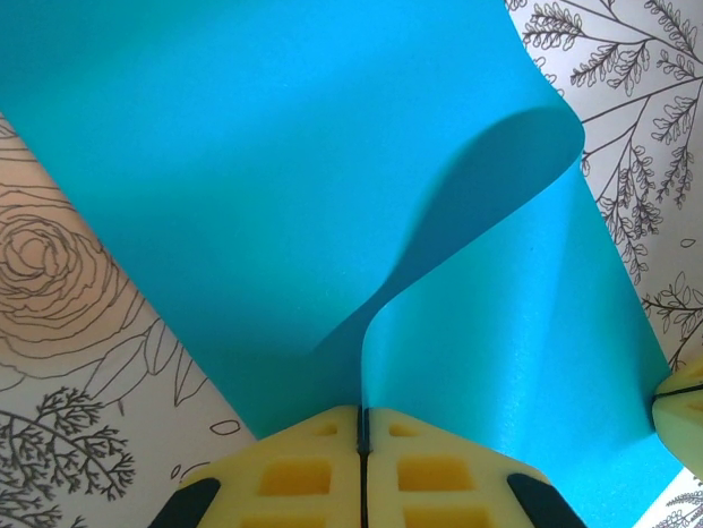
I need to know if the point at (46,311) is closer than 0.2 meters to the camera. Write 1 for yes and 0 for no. 1
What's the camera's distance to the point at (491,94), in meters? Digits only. 0.099
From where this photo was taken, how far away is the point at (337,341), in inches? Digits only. 3.6
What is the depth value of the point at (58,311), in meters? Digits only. 0.077
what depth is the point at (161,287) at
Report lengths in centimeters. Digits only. 8.1
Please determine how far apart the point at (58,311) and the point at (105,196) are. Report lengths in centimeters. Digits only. 2.2
